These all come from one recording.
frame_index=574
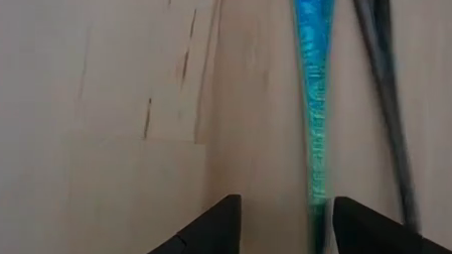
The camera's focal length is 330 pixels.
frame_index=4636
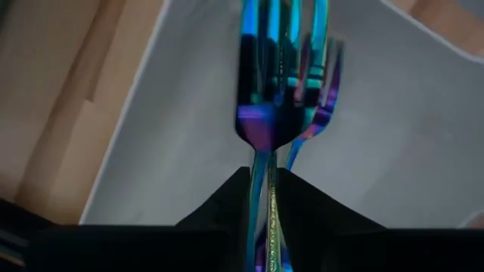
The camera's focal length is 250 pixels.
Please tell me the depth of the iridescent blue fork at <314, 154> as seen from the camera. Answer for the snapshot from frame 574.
Around 11.4 centimeters
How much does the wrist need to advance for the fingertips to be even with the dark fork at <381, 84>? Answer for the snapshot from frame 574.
Around 2.3 centimeters
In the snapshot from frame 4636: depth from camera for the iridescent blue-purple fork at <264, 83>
Around 9.2 centimeters
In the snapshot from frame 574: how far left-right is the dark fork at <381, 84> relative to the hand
Right 3.3 centimeters
